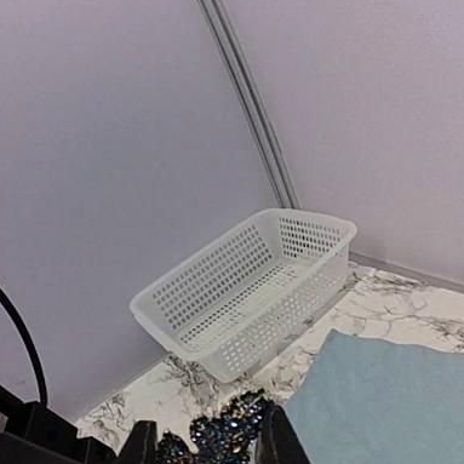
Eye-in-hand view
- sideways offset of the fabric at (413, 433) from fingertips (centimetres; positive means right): +25.4
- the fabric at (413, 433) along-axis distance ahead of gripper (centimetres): 18.1
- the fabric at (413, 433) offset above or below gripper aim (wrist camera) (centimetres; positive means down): +29.5
